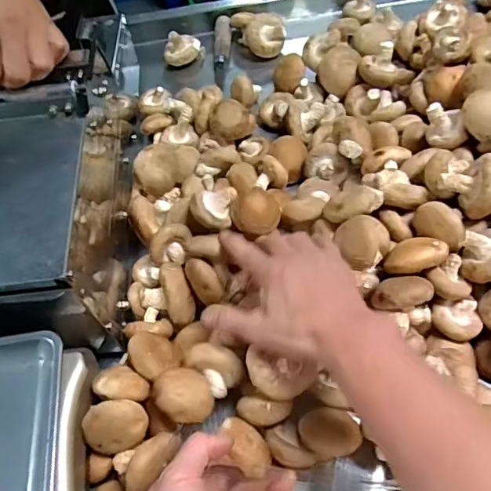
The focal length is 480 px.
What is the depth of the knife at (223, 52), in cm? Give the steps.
Edges: (223, 15), (221, 89)
Real size parallel to the image plane: about 10.8 cm
Apparent size = sqrt((223 - 221)^2 + (89 - 15)^2) = 74 px
Depth = focal length * real size / apparent size = 480 * 10.8 / 74 = 70.1 cm
